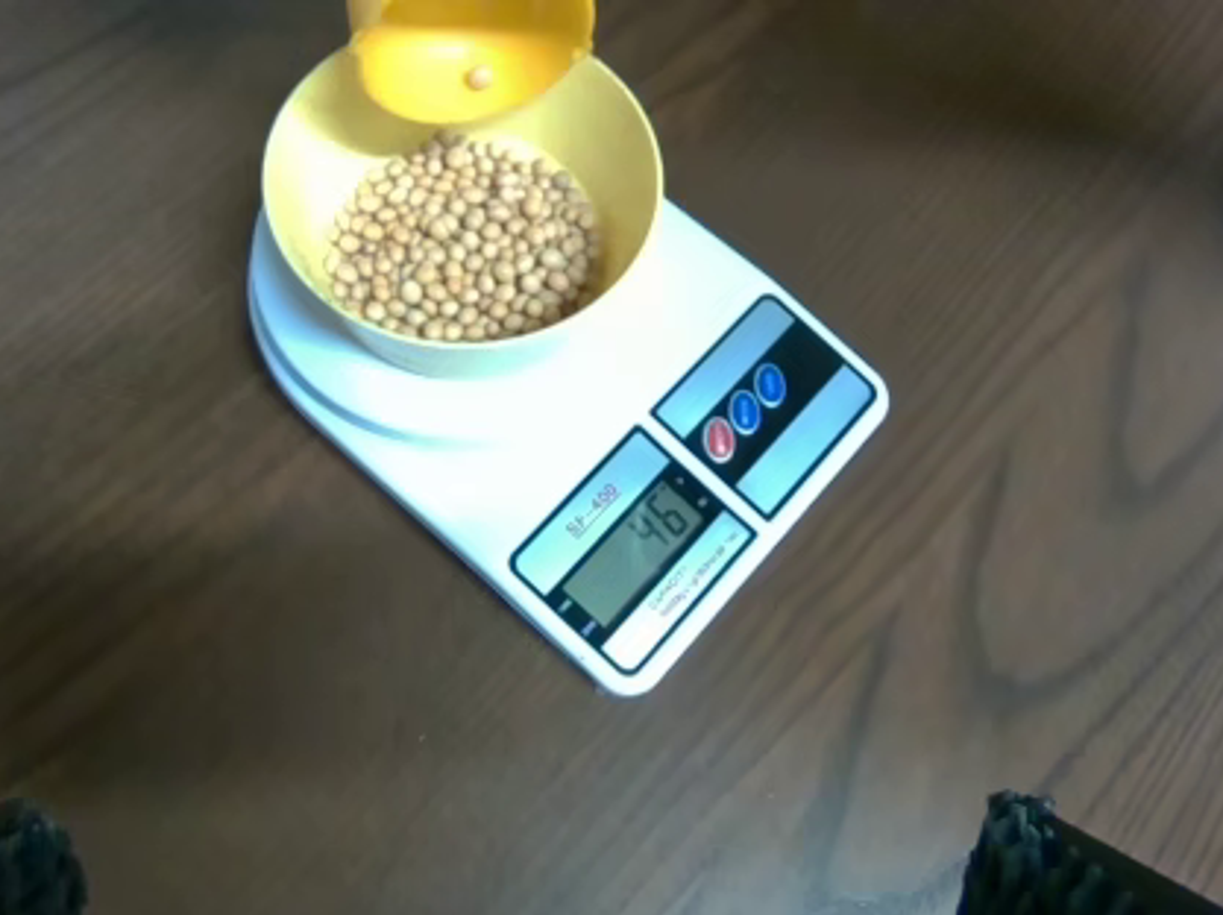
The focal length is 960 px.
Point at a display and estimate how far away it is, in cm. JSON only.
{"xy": [655, 529], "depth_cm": 31.7}
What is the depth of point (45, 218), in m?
0.368
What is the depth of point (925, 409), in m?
0.356
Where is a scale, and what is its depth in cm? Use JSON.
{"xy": [617, 470], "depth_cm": 32.0}
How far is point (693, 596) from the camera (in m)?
0.313
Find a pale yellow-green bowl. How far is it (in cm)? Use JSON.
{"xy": [335, 136], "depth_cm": 30.8}
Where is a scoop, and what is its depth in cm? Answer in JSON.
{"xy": [458, 57], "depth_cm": 26.4}
